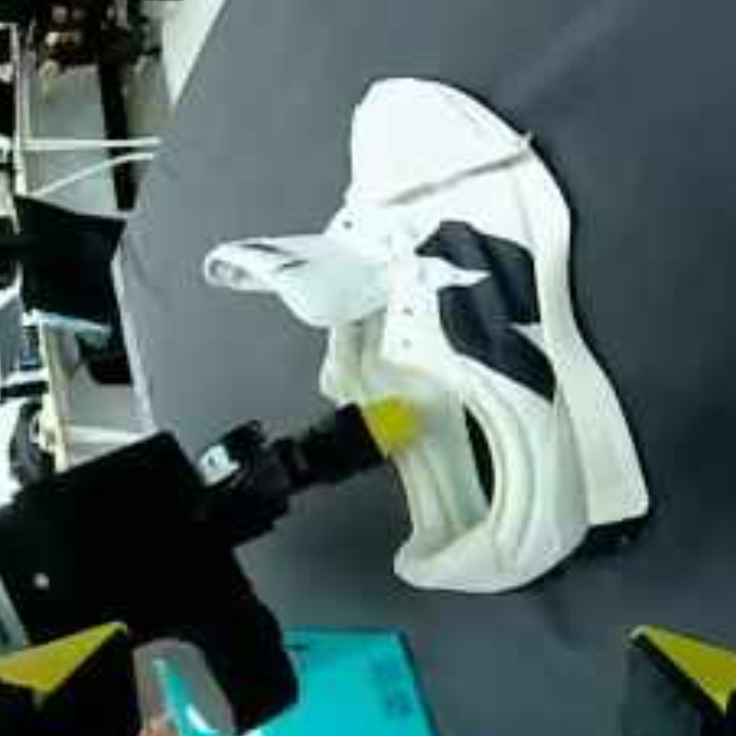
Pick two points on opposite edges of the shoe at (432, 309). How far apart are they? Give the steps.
True size ≈ 21.4 cm
Edges: (352, 185), (582, 541)
Apparent size = √((582 - 352)² + (541 - 185)²) = 424 px
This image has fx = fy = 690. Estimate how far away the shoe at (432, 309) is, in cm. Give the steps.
Distance from the camera = focal length · true size / apparent size = 690 · 21.4 / 424 = 34.8 cm
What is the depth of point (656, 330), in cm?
30.8
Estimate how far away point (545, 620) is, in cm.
39.7
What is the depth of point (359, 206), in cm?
34.3
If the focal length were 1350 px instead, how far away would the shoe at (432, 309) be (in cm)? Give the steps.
Distance from the camera = focal length · true size / apparent size = 1350 · 21.4 / 424 = 68.1 cm
